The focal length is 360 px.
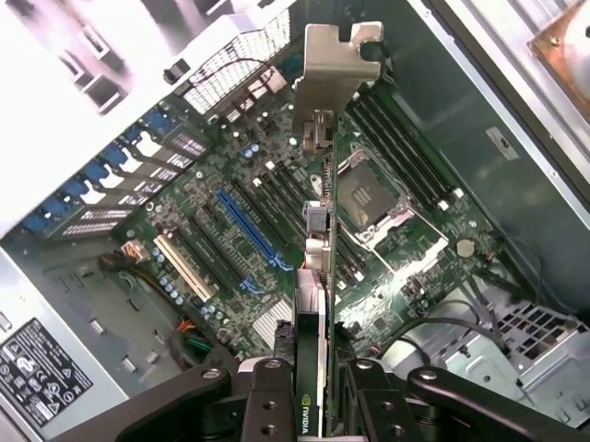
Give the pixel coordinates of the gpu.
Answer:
[317,185]

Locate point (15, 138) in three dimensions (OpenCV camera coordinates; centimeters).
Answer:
(-32.1, -10.0, 41.2)

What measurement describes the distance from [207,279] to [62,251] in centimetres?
13.8

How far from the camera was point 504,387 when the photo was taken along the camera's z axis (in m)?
0.315

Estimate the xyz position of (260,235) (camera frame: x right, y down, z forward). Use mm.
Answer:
(-36, 11, 391)

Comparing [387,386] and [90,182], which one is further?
[90,182]

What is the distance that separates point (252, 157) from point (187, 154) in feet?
0.227

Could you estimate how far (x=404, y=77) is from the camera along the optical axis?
1.115ft

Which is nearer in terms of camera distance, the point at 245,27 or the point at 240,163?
the point at 245,27

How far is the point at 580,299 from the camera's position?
33.7cm

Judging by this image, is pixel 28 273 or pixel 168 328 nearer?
pixel 28 273

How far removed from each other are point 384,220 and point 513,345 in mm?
175

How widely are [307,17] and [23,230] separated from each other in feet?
0.942

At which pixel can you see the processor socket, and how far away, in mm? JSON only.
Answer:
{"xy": [369, 198], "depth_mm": 388}

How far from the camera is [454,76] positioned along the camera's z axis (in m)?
0.259

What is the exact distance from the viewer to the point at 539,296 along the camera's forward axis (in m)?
0.382

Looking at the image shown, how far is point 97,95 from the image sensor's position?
1.231 ft

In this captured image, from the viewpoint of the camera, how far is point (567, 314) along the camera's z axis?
14.89 inches

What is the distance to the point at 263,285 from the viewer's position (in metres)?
0.394

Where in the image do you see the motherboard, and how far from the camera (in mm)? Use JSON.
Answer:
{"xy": [277, 230], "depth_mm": 389}
